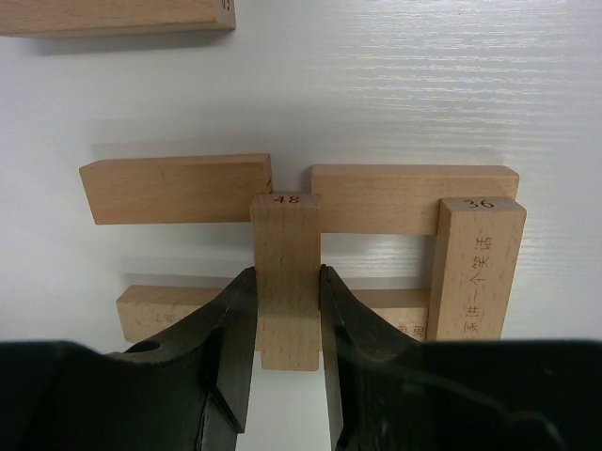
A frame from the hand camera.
1. How wide is the long block at (186, 188), for grasping purposes? Tell me briefly.
The physical width of the long block at (186, 188) comes out to 26mm.
2. Please estimate the real-world length of the long block at (186, 188), taking its longest visible dimension. Tell me briefly.
The longest measurement of the long block at (186, 188) is around 75mm.
3. Find the distance between the long block at (186, 188) and the camera. Tell me briefly.
The long block at (186, 188) appears at a camera distance of 145mm.
